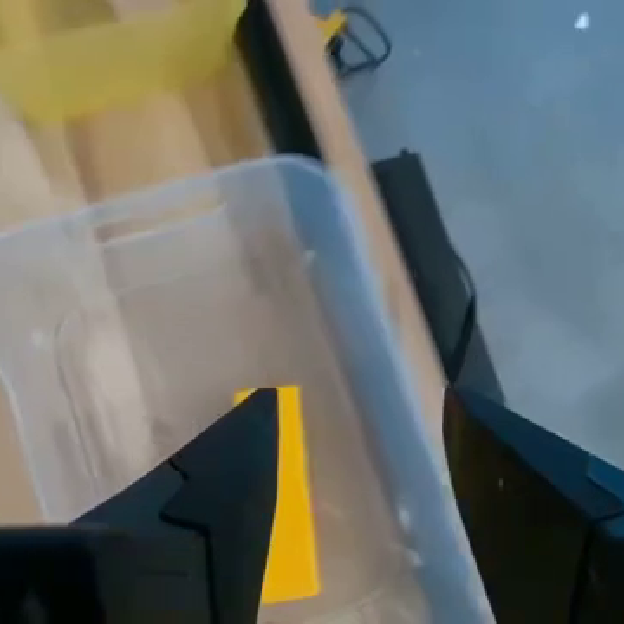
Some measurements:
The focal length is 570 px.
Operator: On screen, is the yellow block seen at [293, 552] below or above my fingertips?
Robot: In the photo, the yellow block seen at [293, 552] is below the fingertips.
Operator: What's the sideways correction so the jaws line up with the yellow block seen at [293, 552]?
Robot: About 1.9 cm to the left.
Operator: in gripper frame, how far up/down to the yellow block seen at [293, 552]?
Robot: It's 12.6 cm down.
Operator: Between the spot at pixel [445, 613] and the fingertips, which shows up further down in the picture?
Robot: In the picture, the spot at pixel [445, 613] appears further down.
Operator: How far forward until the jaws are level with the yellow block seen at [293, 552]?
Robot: Approximately 9.5 cm.
